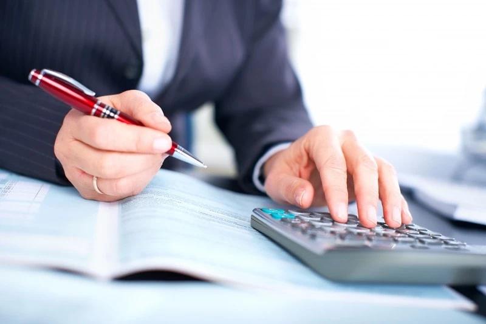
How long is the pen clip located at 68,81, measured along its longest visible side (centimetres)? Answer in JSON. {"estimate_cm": 3.9}
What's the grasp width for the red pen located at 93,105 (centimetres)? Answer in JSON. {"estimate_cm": 1.2}
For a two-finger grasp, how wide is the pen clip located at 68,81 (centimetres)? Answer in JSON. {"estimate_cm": 0.5}
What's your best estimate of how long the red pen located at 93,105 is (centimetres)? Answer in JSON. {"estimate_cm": 13.1}
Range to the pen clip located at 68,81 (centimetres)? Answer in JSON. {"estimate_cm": 42.7}
